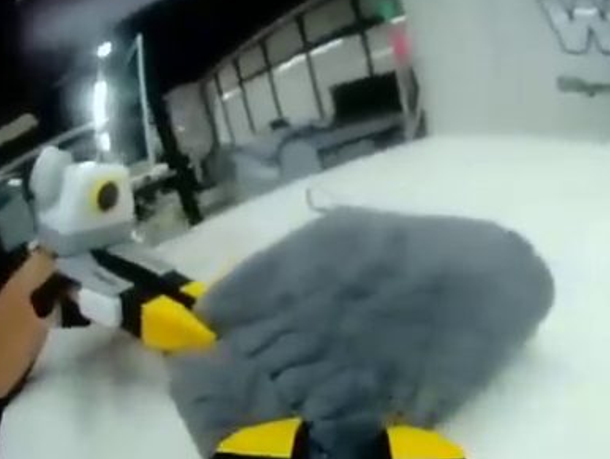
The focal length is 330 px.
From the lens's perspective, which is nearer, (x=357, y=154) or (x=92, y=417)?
(x=92, y=417)

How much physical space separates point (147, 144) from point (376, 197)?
1.314 ft

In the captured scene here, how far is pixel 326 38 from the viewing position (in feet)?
12.41

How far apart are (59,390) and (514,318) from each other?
38.4cm

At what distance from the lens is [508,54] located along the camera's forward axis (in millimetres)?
1963

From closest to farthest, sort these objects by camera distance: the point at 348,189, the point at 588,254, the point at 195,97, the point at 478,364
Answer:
the point at 478,364
the point at 588,254
the point at 348,189
the point at 195,97

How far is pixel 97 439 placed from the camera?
176 millimetres

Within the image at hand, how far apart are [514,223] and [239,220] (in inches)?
17.66

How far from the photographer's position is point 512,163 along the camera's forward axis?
54.8 centimetres

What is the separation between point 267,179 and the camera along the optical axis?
2574 millimetres

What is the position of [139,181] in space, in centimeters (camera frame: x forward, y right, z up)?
(51.9, -28.0, 8.8)

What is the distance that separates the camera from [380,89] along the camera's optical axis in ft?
10.69

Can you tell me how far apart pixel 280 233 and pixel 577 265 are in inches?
14.64

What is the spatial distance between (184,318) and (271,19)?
5.05 meters

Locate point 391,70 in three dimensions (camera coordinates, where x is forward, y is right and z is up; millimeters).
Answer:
(3343, 906, 1786)

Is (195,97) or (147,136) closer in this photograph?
(147,136)

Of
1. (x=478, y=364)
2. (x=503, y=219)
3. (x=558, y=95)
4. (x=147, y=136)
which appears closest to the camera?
(x=478, y=364)

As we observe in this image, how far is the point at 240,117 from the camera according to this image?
18.722 ft

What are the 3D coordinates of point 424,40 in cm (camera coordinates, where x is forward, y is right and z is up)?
(234.9, 93.7, 160.5)

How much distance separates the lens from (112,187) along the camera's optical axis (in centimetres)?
24.0

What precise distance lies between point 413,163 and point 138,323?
0.65 m

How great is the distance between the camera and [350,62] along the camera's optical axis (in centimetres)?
369.4

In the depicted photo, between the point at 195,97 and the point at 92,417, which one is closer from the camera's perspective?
the point at 92,417
